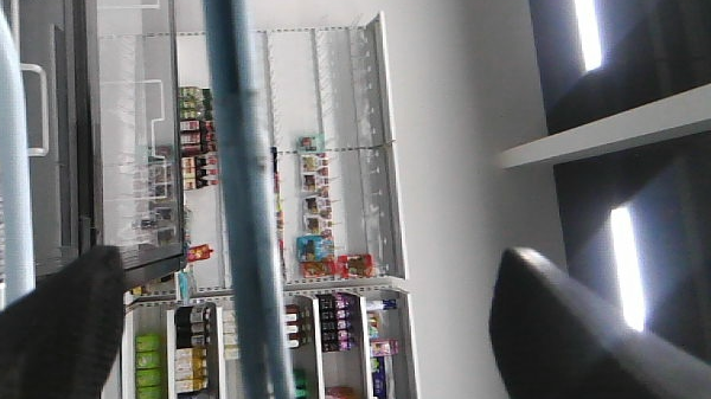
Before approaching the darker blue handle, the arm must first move 15 mm to the left and 28 mm up.
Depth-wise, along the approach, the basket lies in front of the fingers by 114 mm.
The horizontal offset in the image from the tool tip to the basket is 120 mm to the left.
